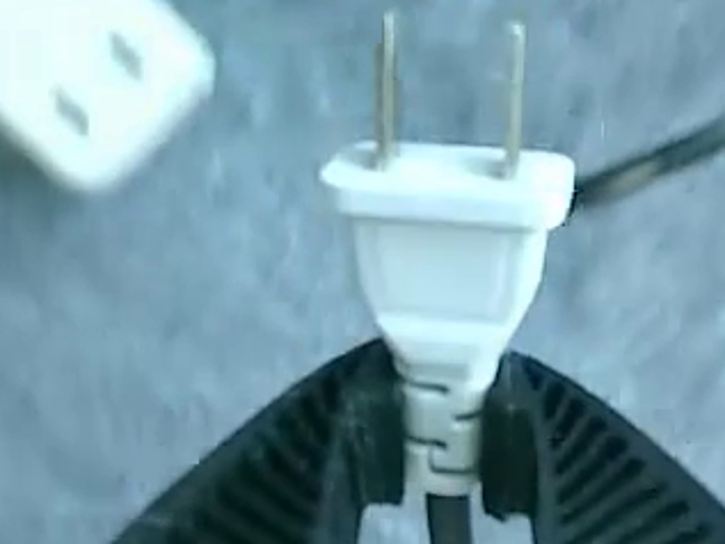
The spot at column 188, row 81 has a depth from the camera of 0.160 meters.
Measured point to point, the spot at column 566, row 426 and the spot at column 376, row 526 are 0.079 meters apart.
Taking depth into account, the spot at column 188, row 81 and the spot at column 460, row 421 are 0.071 meters apart.
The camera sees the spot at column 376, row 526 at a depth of 0.184 meters.
